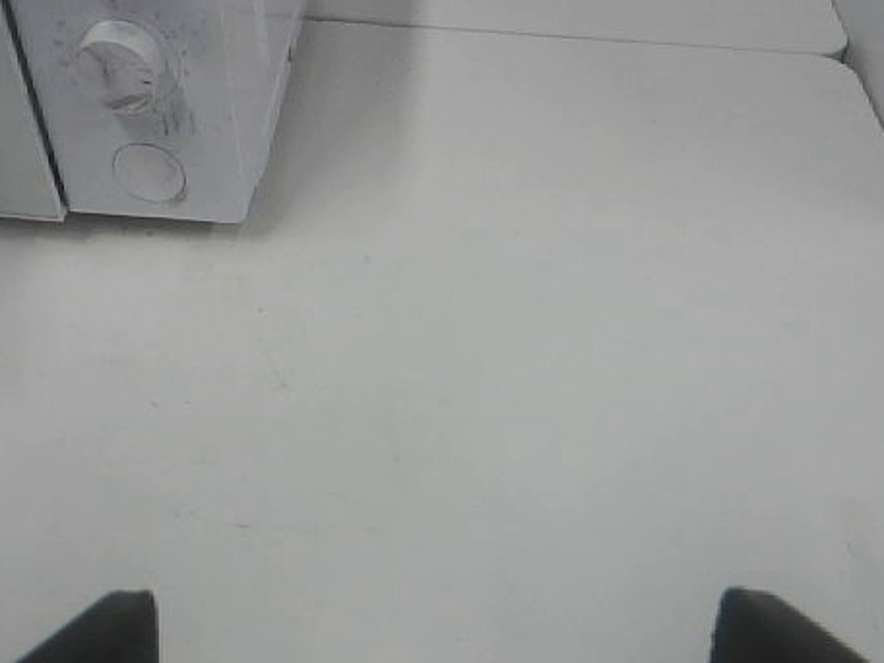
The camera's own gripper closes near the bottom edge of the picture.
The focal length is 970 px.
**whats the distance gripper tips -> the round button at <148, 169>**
42.5 cm.

